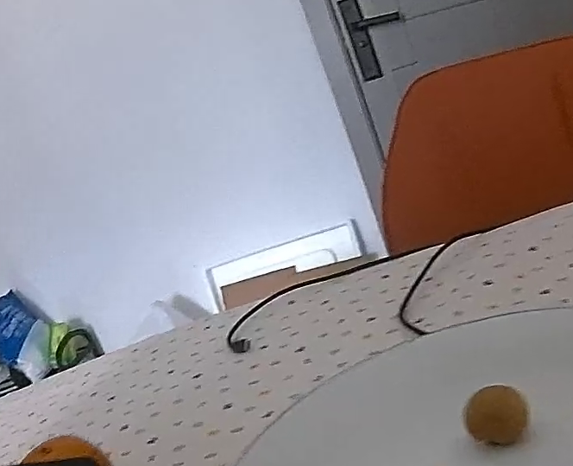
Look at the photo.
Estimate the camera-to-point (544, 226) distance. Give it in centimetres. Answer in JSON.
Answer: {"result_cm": 51}
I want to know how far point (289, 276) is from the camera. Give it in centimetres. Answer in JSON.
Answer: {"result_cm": 181}
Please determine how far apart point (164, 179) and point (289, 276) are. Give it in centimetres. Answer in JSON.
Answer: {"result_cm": 47}
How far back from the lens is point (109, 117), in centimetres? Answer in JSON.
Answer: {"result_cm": 187}
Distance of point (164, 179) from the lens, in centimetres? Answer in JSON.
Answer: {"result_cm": 189}
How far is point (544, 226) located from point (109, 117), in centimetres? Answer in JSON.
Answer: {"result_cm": 159}
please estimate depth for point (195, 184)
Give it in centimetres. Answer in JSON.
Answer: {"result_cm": 188}
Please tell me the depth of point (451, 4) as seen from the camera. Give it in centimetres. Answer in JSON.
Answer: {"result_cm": 159}
